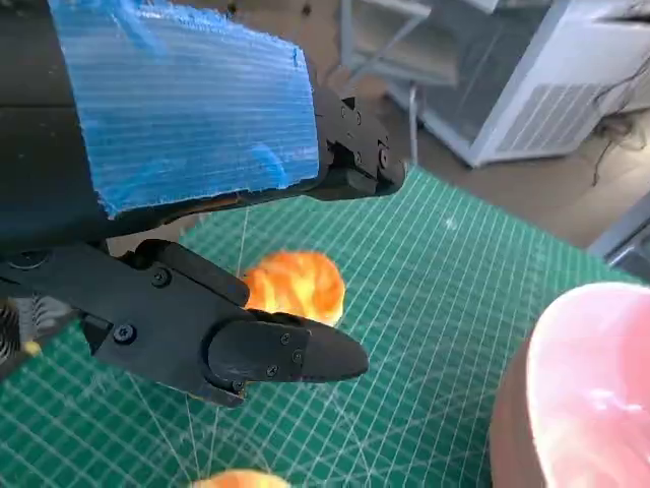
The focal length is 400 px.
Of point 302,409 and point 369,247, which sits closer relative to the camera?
point 302,409

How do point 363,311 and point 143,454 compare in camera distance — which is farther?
point 363,311

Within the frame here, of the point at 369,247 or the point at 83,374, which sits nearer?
the point at 83,374

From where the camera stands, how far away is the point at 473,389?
265 millimetres

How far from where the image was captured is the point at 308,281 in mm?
237

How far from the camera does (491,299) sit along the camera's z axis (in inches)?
12.58

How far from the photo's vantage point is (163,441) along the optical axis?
0.207 m

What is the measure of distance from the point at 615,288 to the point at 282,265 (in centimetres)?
19.0

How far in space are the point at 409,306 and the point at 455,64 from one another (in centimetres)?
147.8

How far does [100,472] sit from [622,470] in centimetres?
29.7

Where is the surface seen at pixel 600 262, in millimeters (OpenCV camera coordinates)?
(265, 16, 378)

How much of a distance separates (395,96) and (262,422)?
6.669ft

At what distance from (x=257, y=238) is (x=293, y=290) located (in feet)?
0.299

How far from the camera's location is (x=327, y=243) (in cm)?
32.3

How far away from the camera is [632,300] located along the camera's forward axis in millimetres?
228

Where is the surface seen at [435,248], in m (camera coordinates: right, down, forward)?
(0.096, 0.002, 0.345)

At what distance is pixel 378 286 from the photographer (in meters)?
0.305

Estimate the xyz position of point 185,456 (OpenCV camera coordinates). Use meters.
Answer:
(-0.072, 0.109, 0.204)

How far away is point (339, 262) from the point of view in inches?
12.30

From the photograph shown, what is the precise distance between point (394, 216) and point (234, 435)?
22.5 cm

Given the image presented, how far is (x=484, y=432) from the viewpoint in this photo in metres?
0.247
